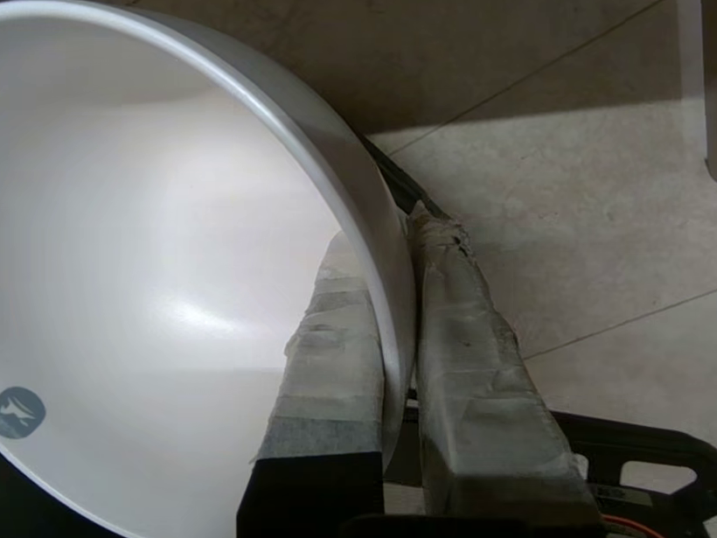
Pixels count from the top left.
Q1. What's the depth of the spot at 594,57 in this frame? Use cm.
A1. 60.1

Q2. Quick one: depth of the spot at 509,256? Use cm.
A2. 71.8

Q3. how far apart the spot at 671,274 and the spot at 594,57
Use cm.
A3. 27.5

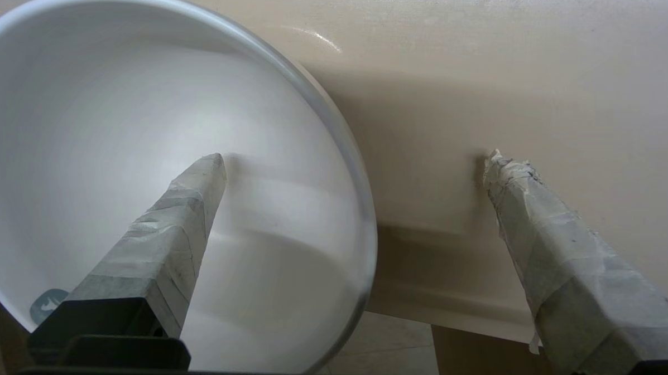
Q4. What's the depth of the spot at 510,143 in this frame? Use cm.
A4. 16.8

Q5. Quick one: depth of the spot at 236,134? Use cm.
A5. 14.8

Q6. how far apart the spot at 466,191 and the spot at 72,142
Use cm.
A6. 17.3

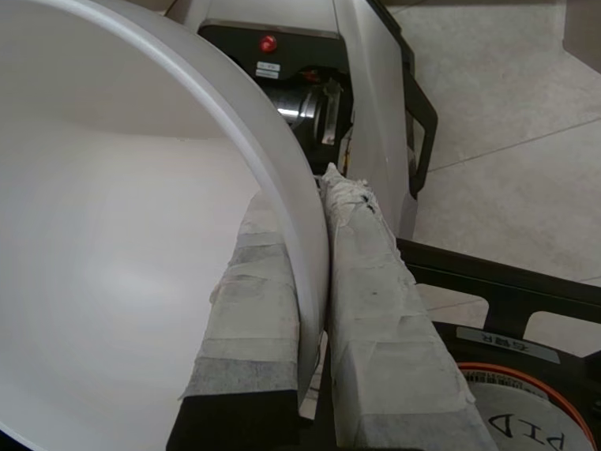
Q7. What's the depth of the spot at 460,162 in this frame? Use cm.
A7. 109.2

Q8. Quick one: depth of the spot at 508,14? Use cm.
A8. 95.7

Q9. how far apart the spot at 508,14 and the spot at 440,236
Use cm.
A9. 47.0

